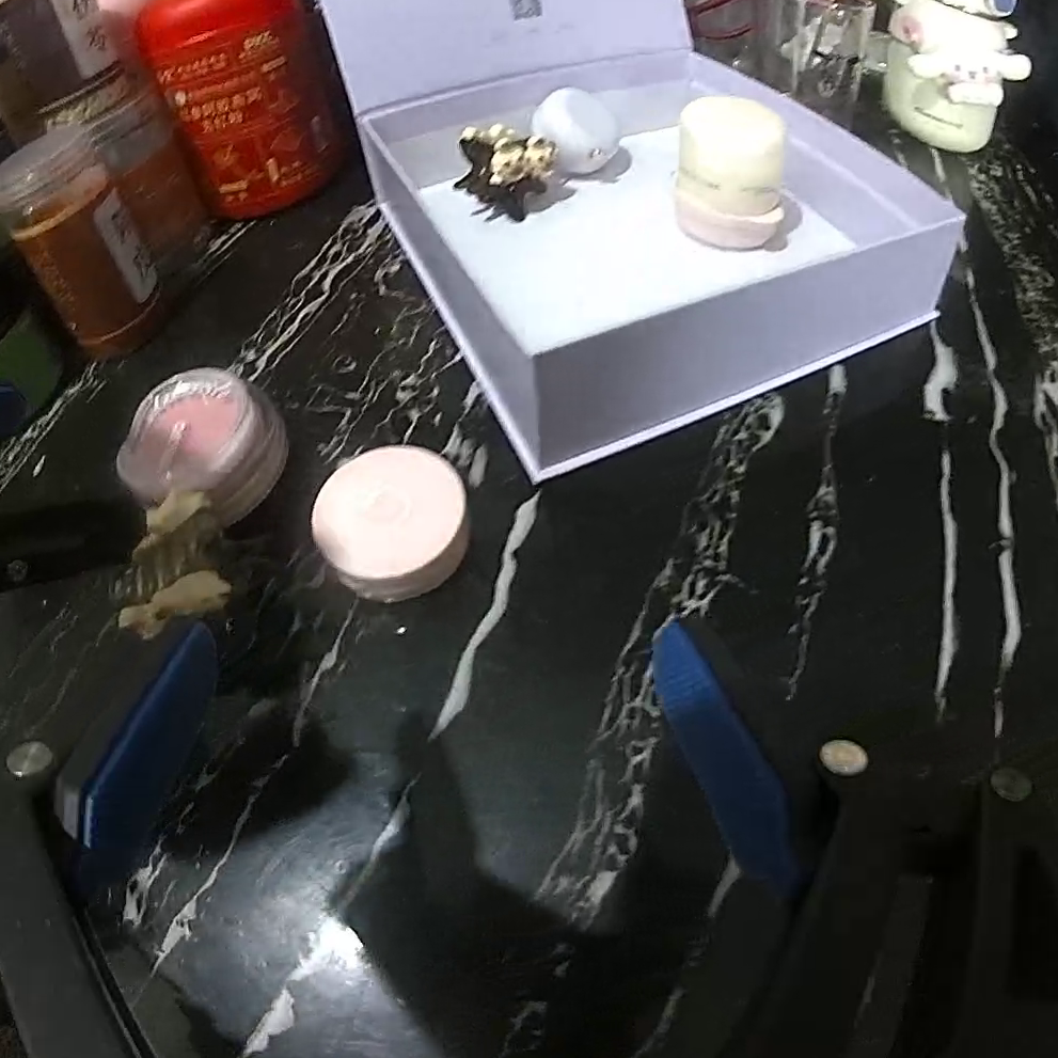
Input: Measured side to side, is the round pink disc at (x=389, y=521) larger than 77 millimeters? Return a boolean.
Output: False
Input: Hey, which is nearer the camera, the round pink disc at (x=389, y=521) or the red canister at (x=229, y=48)?
Output: round pink disc
Input: Kindly provide the distance between the red canister at (x=229, y=48) and the lilac box at (x=495, y=19). Measure in millimetres.
Output: 151
